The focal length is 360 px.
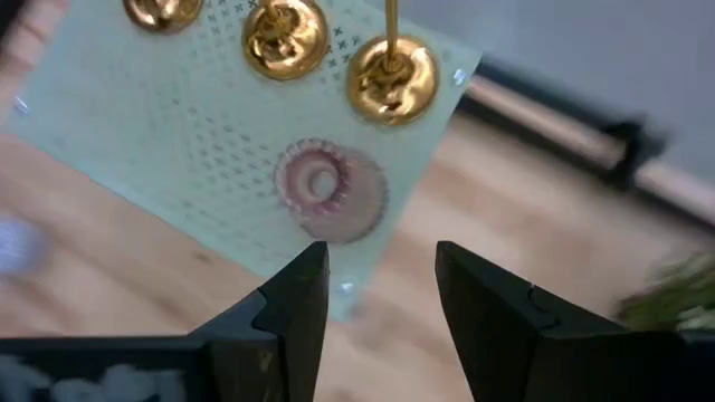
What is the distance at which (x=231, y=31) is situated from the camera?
27.8 cm

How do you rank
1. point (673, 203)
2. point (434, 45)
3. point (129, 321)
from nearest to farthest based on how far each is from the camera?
1. point (434, 45)
2. point (673, 203)
3. point (129, 321)

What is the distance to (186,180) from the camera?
0.272 m

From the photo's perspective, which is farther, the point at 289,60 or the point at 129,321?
the point at 129,321

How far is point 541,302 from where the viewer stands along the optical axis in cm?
6.8

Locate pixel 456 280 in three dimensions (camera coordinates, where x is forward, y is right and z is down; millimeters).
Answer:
(89, 25, 20)

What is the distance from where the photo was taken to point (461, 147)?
388mm

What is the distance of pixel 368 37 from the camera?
0.267 meters

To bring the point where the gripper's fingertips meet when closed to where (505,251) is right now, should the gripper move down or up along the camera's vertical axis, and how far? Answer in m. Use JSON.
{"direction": "down", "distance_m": 0.034}

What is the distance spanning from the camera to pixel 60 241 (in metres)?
0.424

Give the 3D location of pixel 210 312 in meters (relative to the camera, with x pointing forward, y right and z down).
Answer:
(0.401, -0.162, 0.123)

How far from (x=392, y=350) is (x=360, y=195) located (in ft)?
0.666

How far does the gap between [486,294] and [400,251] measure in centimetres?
31.5

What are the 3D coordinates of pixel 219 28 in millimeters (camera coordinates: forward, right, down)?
(280, -106, -134)

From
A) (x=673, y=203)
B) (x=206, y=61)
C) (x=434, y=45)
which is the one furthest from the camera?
(x=673, y=203)

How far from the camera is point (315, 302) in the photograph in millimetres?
82

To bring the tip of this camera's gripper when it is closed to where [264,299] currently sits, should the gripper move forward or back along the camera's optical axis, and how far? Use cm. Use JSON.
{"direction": "back", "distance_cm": 3.9}

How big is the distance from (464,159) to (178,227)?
282 millimetres

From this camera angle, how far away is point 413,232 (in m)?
0.386

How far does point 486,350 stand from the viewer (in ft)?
0.247

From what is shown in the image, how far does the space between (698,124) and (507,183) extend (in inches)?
7.62

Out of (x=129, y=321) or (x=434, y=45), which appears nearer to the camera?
(x=434, y=45)

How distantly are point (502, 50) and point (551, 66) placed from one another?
53 millimetres

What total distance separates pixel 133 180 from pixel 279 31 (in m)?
0.158

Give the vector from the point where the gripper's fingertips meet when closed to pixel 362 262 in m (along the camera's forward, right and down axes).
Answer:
(0.145, -0.006, 0.025)

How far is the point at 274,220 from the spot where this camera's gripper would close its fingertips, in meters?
0.169

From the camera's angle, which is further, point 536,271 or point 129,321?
point 129,321
